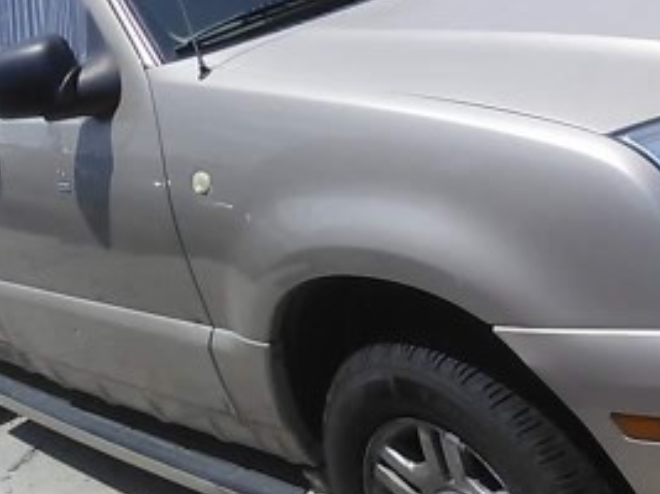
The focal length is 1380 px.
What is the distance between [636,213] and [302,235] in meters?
0.76

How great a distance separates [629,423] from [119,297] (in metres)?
1.54

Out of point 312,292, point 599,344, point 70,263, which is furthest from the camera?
point 70,263

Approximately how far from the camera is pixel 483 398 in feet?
8.12

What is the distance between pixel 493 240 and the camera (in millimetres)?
2325

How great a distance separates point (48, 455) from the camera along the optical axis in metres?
5.00

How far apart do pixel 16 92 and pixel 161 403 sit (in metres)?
0.90

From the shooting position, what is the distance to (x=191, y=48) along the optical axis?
3078mm

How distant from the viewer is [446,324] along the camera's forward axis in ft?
8.59

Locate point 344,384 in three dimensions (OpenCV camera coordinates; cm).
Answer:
(3, 28, 280)

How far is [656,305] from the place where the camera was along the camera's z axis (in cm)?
215

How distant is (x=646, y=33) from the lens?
2424 mm

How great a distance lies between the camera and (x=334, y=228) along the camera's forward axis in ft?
8.53

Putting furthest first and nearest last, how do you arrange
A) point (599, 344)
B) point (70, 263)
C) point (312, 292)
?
point (70, 263), point (312, 292), point (599, 344)

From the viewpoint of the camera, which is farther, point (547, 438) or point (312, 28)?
point (312, 28)

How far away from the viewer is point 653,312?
2156 mm

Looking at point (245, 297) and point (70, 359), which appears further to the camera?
point (70, 359)

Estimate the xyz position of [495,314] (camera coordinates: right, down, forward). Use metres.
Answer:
(0.28, 0.12, 2.35)

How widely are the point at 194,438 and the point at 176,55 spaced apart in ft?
3.56

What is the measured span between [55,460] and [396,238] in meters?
2.79

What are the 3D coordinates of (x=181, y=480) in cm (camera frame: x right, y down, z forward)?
(-37, 59, 354)

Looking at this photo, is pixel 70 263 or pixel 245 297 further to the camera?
pixel 70 263

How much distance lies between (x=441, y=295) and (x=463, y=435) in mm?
307
